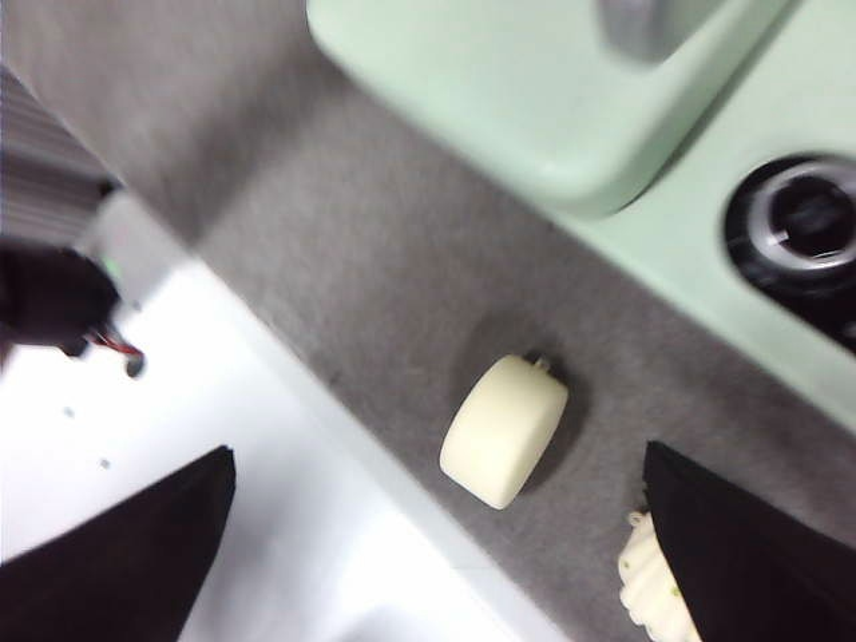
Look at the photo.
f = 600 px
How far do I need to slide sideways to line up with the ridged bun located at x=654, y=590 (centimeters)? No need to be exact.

Right by 8 cm.

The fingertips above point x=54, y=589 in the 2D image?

Yes.

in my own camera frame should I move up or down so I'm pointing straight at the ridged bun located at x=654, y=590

Down.

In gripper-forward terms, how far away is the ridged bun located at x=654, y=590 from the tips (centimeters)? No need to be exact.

8 cm.

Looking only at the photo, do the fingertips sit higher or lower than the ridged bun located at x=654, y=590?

Higher.

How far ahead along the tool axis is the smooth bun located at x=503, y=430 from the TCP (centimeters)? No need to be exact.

11 cm.

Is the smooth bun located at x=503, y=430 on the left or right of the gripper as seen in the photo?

Right.

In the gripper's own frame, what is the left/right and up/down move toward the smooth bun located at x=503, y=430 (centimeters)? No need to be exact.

Right by 3 cm / down by 6 cm.

